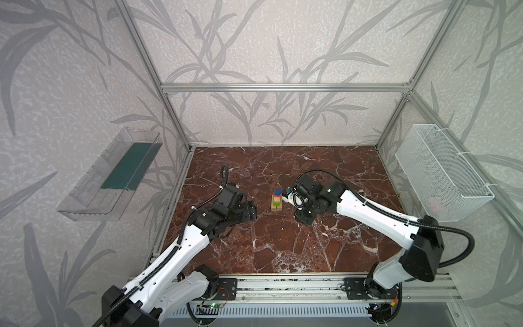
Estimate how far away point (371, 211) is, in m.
0.490
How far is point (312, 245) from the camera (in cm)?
86.1
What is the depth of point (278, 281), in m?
0.780
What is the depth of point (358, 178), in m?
1.092
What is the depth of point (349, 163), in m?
1.168
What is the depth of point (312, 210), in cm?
65.1
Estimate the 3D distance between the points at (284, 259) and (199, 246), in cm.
44.3
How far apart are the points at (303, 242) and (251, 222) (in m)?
0.249
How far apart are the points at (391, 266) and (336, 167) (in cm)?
64.5
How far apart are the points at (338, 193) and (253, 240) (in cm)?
49.3
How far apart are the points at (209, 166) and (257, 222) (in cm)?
44.9
